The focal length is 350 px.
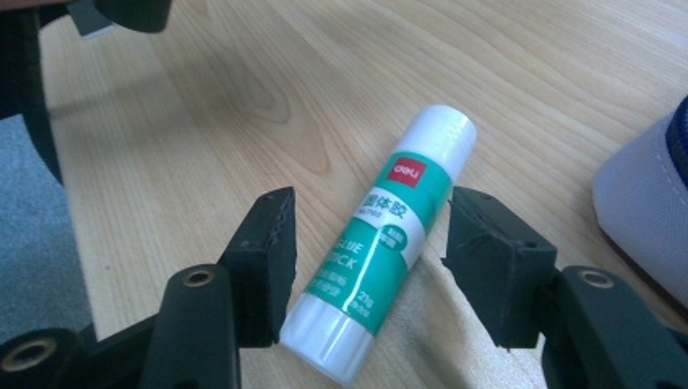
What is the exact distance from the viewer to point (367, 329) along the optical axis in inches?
3.82

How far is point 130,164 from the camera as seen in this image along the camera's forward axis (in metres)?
0.16

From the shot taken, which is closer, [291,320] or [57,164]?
[291,320]

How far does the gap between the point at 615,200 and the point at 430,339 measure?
0.230ft

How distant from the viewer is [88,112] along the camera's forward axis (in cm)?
18.1

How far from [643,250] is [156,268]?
0.16 metres

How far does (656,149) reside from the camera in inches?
3.66

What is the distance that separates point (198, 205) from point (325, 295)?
0.244ft

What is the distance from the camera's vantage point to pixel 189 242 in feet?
0.44

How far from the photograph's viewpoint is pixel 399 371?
104mm

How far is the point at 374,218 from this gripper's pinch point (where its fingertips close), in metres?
0.006

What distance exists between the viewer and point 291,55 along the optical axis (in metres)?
0.19

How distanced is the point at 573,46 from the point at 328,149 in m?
0.14

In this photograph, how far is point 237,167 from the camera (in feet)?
0.50

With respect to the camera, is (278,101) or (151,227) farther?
(278,101)

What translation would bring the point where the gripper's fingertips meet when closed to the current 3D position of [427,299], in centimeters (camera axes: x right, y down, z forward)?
(1.9, 2.8, 0.2)

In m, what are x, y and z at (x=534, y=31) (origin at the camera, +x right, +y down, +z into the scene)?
(0.103, -0.088, 0.188)

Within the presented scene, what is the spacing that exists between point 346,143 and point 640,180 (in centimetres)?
10.1

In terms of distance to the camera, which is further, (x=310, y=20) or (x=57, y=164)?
(x=310, y=20)

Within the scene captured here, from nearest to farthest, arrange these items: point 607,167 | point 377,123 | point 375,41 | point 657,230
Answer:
point 657,230 → point 607,167 → point 377,123 → point 375,41

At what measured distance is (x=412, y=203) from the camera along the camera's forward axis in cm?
10.9

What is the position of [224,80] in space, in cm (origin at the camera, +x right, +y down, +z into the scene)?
(-6.3, -6.0, 18.6)

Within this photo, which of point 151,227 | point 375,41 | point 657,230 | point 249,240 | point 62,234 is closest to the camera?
point 249,240

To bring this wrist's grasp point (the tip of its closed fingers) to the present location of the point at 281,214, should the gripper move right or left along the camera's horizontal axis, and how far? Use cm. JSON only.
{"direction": "left", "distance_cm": 2.4}

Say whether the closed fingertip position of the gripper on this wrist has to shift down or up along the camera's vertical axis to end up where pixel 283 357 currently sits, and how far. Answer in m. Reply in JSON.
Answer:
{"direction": "down", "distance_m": 0.044}

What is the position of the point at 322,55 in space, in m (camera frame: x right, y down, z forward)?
(-0.012, -0.075, 0.191)

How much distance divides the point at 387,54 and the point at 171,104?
115 mm
